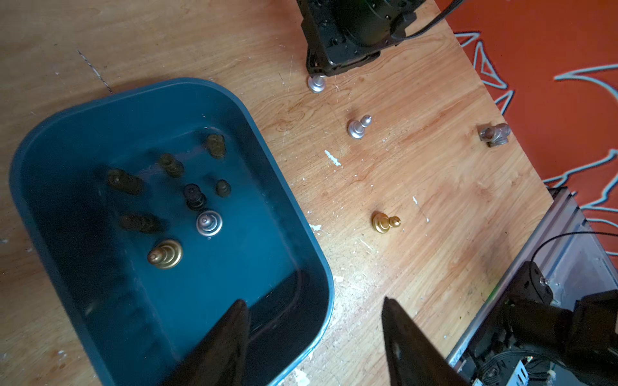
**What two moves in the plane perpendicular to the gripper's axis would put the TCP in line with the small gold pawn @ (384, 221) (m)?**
Shift 0.095 m right and 0.077 m down.

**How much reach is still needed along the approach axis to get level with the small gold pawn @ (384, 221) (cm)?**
17.1 cm.

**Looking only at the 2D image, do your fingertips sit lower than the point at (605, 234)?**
Yes.

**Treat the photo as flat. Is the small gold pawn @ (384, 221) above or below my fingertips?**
In the photo, the small gold pawn @ (384, 221) is above the fingertips.

